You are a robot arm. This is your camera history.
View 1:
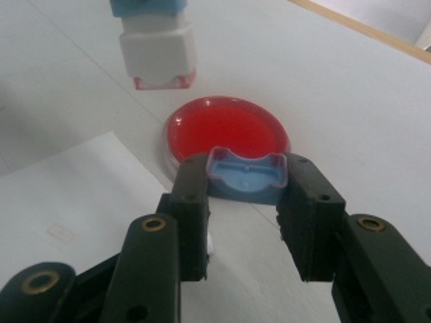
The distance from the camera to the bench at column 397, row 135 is 0.23 m.
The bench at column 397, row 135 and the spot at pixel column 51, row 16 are 0.34 m apart.
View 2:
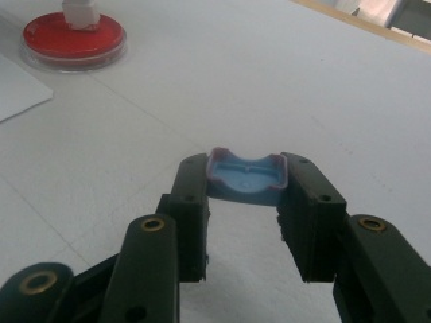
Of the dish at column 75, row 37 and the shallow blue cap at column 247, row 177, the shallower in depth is the shallow blue cap.
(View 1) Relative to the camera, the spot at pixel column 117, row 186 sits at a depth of 0.16 m.
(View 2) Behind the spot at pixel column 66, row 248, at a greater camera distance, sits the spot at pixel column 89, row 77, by 0.09 m.
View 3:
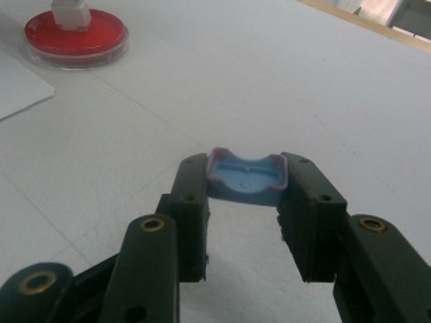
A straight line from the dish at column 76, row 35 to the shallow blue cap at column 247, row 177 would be 0.22 m long.
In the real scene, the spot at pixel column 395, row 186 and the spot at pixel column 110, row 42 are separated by 0.23 m, point to point.
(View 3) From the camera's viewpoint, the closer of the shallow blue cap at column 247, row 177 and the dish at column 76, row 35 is the shallow blue cap.
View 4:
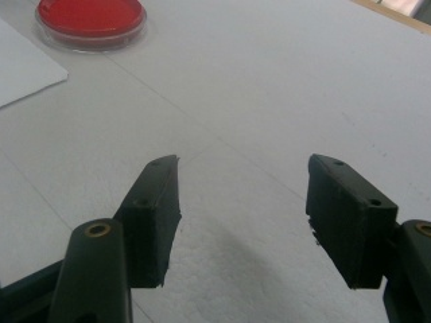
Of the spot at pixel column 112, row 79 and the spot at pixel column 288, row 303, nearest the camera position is the spot at pixel column 288, row 303.
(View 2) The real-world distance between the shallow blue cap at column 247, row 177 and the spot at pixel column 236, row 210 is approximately 0.08 m.
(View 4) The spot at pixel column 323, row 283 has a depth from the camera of 0.13 m.
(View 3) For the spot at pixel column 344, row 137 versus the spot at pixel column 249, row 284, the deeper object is the spot at pixel column 344, row 137.
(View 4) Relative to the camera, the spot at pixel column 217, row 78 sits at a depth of 0.21 m.
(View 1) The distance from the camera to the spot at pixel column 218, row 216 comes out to 0.16 m.
